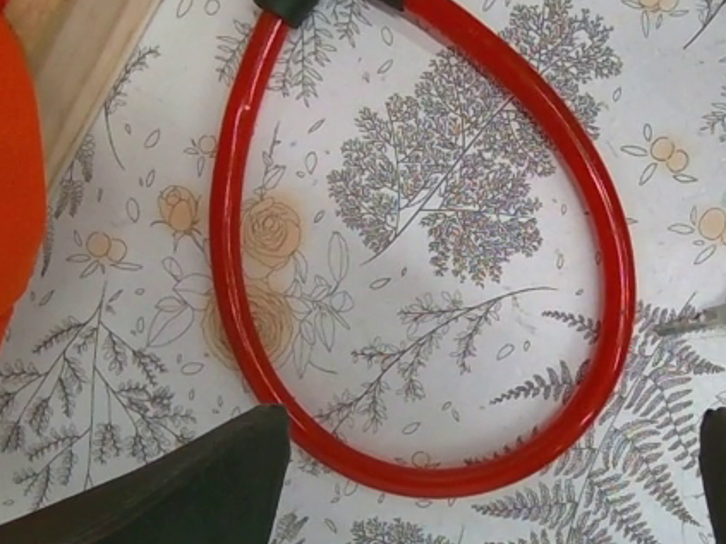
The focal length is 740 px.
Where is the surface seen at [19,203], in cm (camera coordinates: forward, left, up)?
(24.9, 10.2, 2.0)

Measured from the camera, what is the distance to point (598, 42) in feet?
0.95

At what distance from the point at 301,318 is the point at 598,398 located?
129 millimetres

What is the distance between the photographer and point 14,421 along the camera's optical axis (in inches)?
13.87

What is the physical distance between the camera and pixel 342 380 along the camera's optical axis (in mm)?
319

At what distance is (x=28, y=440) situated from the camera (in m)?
0.35

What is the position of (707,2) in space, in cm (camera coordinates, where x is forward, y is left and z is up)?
(28.0, -13.7, 10.8)

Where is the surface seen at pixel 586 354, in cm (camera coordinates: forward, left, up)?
(29.5, -9.3, -3.4)

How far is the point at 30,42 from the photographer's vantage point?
0.937ft

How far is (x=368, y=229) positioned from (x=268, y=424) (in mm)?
179

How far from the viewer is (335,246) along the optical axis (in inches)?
12.50

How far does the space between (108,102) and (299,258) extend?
102mm

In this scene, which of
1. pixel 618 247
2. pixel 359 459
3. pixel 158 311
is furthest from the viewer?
pixel 158 311

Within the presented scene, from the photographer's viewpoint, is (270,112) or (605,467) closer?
(605,467)

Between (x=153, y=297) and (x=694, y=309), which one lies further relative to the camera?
(x=153, y=297)

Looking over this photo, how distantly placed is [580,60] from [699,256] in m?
0.09

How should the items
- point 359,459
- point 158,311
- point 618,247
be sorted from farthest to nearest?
point 158,311, point 359,459, point 618,247

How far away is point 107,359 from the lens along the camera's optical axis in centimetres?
34.2

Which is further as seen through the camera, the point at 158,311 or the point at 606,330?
the point at 158,311

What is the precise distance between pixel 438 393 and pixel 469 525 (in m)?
0.06

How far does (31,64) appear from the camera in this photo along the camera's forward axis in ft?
0.95

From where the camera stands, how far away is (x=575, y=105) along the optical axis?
0.29 metres

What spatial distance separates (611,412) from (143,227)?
0.21 meters
